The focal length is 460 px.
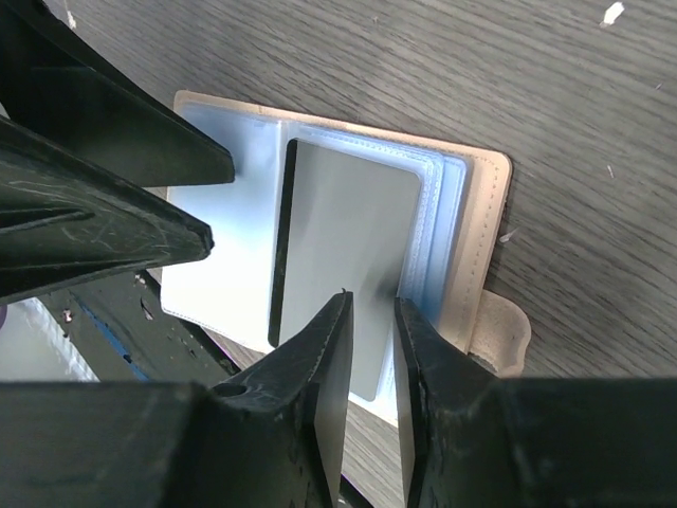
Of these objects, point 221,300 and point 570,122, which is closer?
point 570,122

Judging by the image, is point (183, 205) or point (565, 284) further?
point (183, 205)

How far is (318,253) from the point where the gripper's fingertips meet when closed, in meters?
0.03

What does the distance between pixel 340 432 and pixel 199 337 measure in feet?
0.47

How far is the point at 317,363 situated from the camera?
3.57 inches

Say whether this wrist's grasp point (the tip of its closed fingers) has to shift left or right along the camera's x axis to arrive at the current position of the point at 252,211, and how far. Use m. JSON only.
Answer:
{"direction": "left", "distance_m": 0.044}

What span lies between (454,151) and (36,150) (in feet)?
0.38

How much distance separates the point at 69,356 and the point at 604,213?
36.7 centimetres

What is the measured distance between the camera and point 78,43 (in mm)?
167

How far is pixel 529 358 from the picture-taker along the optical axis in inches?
5.21

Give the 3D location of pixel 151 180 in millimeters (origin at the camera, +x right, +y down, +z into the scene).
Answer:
(-74, -29, 190)

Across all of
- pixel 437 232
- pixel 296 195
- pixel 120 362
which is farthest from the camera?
pixel 120 362

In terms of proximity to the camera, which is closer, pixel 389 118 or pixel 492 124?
pixel 492 124

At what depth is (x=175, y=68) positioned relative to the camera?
0.21 metres

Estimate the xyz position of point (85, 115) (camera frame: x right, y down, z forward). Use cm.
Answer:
(-9.1, -5.0, 17.3)

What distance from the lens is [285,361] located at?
9.2 cm

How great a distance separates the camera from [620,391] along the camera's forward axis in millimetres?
32

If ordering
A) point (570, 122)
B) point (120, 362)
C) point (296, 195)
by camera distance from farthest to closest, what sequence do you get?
point (120, 362), point (296, 195), point (570, 122)

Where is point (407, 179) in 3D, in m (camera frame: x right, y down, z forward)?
(0.021, -0.023, 0.139)

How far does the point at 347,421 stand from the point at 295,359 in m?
0.10

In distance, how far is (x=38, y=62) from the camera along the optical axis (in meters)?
0.16

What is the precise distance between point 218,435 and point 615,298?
0.363ft

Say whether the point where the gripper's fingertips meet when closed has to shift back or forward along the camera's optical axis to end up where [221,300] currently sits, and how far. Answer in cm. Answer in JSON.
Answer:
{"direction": "forward", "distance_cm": 6.0}

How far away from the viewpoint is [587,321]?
12.0 cm

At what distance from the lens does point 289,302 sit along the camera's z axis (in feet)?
0.60

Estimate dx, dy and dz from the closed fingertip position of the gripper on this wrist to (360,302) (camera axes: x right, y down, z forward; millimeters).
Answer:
(-2, -1, 10)

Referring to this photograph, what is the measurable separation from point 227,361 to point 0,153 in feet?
0.46
